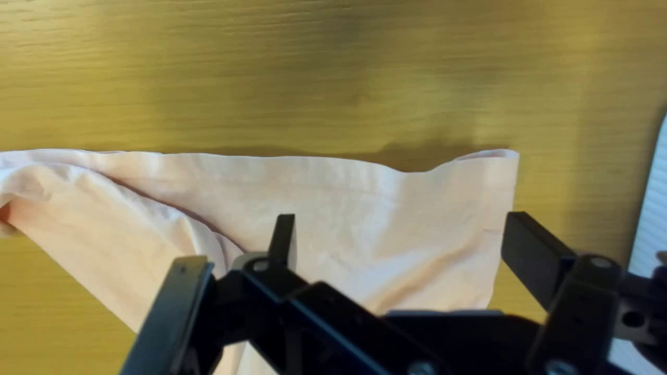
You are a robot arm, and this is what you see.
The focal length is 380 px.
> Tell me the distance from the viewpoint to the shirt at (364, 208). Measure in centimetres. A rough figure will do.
Estimated at 24 centimetres.
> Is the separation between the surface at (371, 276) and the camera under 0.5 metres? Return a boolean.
True
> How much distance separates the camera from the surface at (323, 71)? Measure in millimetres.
It's 219 millimetres away.
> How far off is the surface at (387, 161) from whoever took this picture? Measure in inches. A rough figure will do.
I'd say 9 inches.
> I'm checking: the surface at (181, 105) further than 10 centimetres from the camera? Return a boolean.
True
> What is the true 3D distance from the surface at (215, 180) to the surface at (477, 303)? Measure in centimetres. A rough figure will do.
It comes to 19 centimetres.
